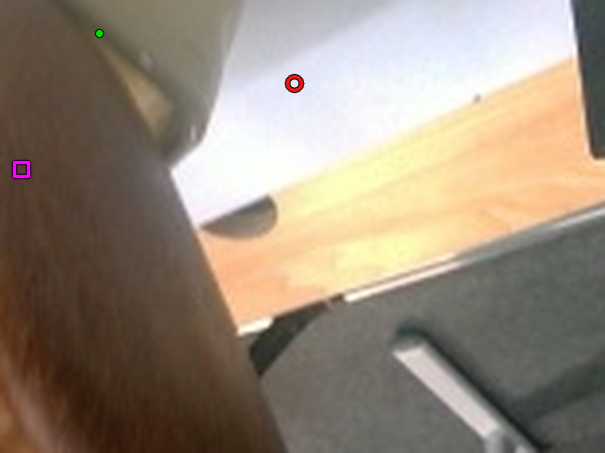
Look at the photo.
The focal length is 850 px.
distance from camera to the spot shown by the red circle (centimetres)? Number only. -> 33
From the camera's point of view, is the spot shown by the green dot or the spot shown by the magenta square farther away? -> spot shown by the green dot
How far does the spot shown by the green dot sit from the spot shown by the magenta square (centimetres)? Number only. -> 8
